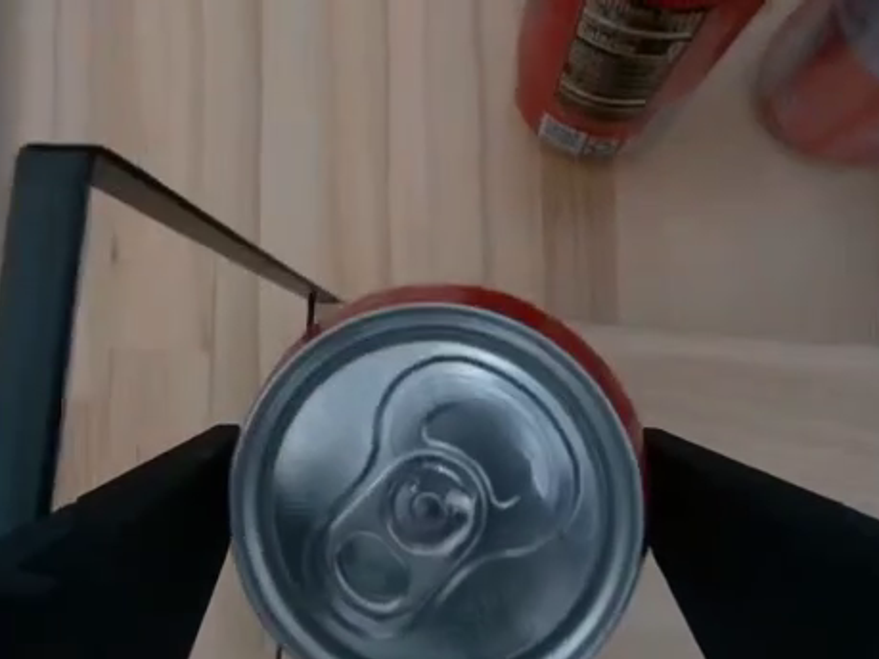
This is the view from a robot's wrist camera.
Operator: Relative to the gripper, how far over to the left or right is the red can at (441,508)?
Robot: Left by 0.3cm.
